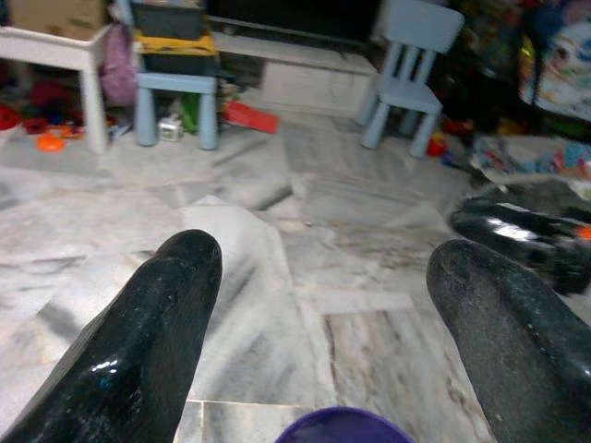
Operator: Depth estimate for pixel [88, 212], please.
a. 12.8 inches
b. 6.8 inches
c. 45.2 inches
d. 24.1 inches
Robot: c.
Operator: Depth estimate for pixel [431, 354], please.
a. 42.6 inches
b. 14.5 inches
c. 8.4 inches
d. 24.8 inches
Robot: a.
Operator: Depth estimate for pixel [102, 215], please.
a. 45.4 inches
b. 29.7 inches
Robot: a.
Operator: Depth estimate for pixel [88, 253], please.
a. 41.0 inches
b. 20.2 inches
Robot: a.
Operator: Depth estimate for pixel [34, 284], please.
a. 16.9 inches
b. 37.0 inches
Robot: b.
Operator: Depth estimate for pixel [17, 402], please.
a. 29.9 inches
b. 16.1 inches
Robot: a.
